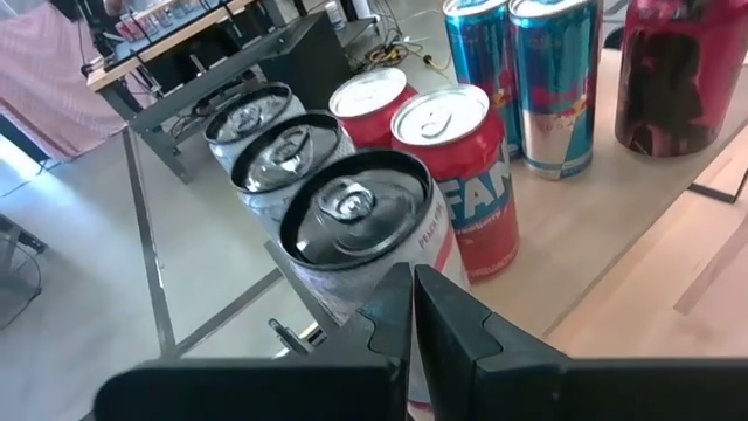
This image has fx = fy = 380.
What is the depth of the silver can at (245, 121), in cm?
20.9
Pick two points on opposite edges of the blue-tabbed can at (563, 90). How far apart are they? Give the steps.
Actual size: about 4.9 cm
Opposite edges: (518, 90), (595, 90)
Size in pixels = 595 - 518 = 77 px
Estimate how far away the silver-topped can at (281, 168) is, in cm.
17.0
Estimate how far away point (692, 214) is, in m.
0.392
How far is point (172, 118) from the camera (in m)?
2.797
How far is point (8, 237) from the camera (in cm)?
256.4
